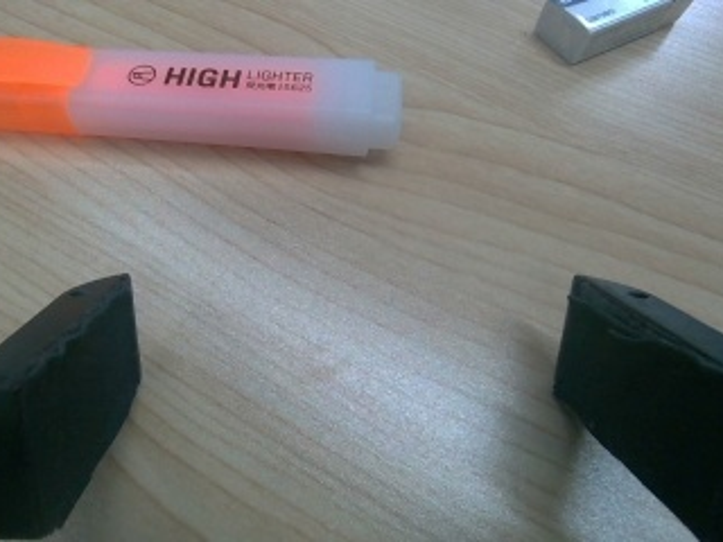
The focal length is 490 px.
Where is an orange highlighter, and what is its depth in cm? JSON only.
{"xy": [168, 93], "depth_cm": 11.9}
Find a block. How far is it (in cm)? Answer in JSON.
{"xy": [604, 25], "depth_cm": 13.5}
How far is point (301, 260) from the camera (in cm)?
11.3
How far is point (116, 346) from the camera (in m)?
0.079
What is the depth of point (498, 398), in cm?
9.8
